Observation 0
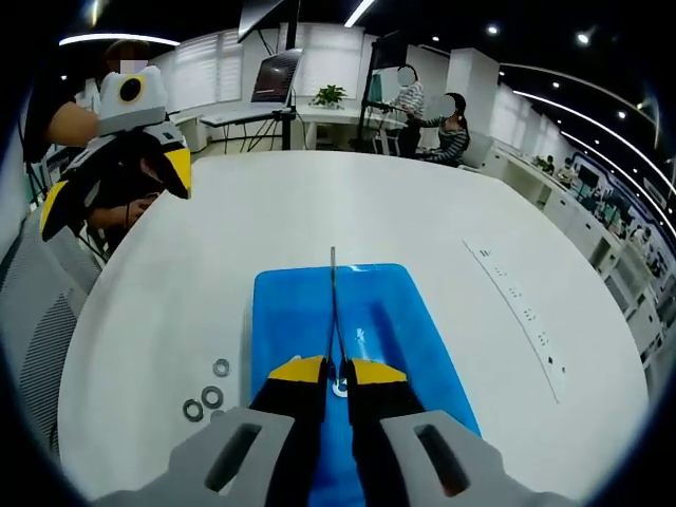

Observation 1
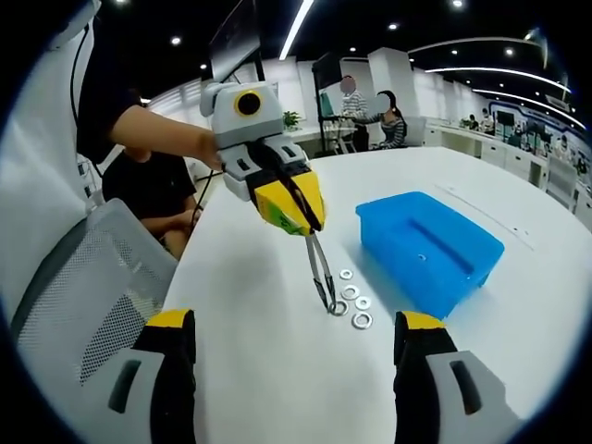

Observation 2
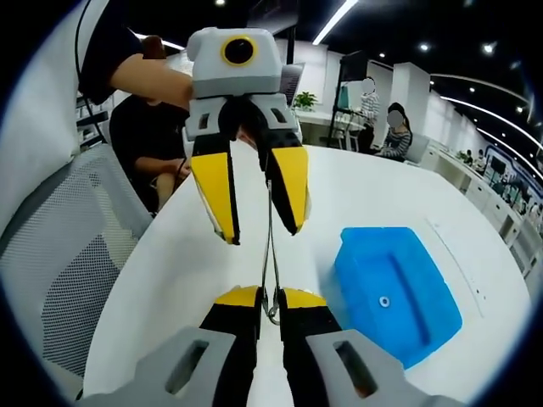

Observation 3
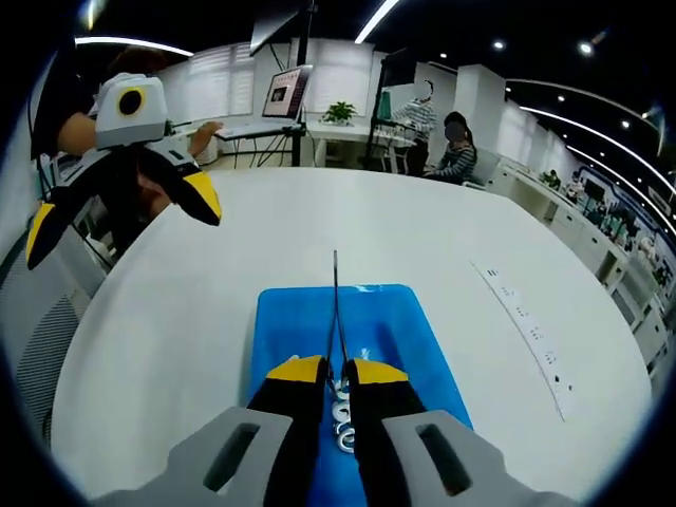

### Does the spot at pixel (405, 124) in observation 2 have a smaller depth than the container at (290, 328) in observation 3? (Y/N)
N

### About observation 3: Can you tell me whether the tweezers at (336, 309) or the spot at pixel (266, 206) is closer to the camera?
The tweezers at (336, 309)

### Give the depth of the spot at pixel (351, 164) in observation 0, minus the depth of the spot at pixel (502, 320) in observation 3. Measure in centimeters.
32.7cm

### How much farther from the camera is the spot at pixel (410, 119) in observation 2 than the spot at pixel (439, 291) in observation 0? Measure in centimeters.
243.7cm

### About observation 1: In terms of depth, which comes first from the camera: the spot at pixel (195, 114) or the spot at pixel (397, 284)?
The spot at pixel (397, 284)

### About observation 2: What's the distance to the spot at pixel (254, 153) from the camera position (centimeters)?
Approx. 54.6cm

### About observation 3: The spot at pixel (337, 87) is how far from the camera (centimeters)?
Approx. 323.2cm

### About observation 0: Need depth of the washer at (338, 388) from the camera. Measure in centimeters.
Approx. 14.5cm

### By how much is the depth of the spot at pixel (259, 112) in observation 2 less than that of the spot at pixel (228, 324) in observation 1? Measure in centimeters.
5.1cm

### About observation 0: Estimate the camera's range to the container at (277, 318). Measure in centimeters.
Approx. 18.3cm

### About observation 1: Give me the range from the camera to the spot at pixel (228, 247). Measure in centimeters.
Approx. 30.1cm

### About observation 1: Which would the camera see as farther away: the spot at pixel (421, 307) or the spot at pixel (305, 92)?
The spot at pixel (305, 92)

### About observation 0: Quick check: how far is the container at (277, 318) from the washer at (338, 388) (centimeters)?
Approx. 7.9cm

